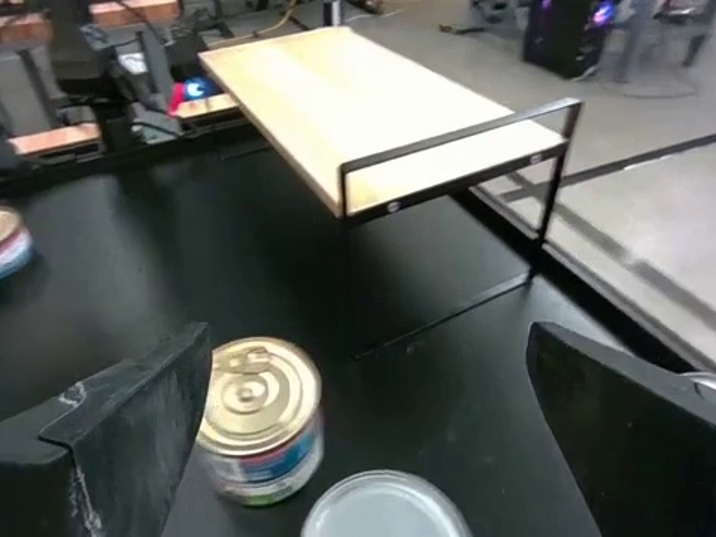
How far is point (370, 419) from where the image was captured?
367 millimetres

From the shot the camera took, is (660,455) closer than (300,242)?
Yes

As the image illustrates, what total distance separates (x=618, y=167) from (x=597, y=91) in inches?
33.17

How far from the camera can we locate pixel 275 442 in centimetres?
27.5

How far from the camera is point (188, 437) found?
0.092m

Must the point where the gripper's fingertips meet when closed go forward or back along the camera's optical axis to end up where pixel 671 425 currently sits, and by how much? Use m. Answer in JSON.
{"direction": "back", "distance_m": 0.039}

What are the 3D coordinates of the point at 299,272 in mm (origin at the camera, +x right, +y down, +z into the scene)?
(-60, 4, 490)

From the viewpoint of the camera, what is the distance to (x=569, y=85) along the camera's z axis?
2.879 m

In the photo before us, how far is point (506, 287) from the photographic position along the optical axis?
47.1 cm

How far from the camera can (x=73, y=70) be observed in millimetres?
586

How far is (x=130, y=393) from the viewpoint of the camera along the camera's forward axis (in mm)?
71

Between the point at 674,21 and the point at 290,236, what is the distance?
348.0 cm

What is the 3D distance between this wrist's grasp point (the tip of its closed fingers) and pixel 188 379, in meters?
0.042

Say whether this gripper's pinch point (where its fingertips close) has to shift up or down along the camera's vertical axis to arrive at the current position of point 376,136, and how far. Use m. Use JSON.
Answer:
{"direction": "up", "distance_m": 0.123}

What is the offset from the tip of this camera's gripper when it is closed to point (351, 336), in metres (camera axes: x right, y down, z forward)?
(-0.012, 0.041, 0.317)

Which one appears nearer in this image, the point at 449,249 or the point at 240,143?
the point at 449,249

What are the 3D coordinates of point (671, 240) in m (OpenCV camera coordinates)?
(1.151, -0.101, 1.825)

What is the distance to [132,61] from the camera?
0.625 meters

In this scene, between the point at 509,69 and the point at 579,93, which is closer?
the point at 579,93

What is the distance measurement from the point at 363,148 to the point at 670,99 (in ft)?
9.925

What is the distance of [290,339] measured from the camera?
1.392 feet

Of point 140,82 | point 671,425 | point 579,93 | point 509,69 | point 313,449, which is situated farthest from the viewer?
point 509,69

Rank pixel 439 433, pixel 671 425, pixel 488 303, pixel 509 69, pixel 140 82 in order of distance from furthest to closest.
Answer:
pixel 509 69 → pixel 140 82 → pixel 488 303 → pixel 439 433 → pixel 671 425

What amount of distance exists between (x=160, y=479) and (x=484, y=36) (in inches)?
158.08

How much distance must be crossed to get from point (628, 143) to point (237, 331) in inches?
97.46

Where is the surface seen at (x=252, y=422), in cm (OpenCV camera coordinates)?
(-6.2, 9.1, 28.3)

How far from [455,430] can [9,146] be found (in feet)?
1.409
